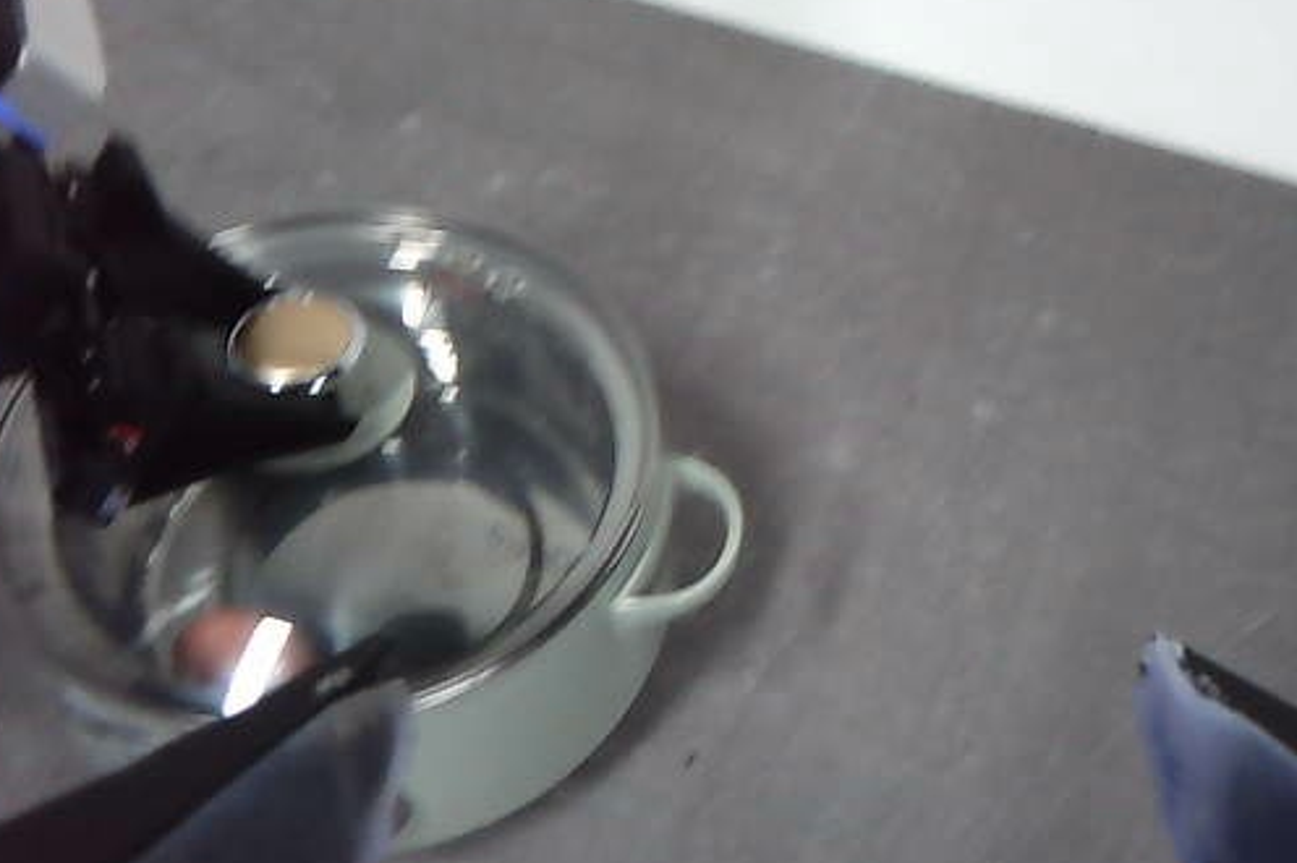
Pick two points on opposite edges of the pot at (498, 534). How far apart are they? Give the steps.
Actual span ≈ 23.7 cm
Edges: (79, 731), (629, 335)
Apparent span = √((629 − 79)² + (731 − 335)²) = 678 px
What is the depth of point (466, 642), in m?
0.510
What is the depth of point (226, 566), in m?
0.528
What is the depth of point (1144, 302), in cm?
71.5
